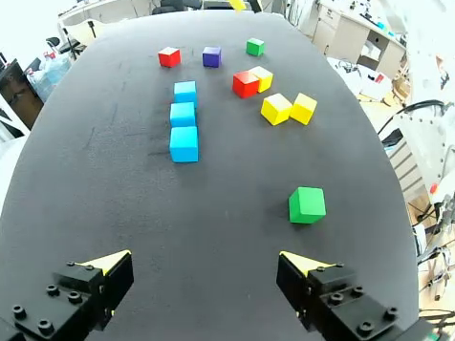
- For someone standing behind the camera and facing the same way, is the green cube at 306,202 to their left or right of the blue cube at 183,138? Return JSON.
- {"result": "right"}
- If my eyes are on the blue cube at 183,138 and I'm where the camera is, should I glance right or left to spot the green cube at 306,202? Return JSON.
- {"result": "right"}
- Is it correct to say that the red cube at 245,81 sits farther from the camera than the green cube at 306,202? Return JSON.
- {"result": "yes"}
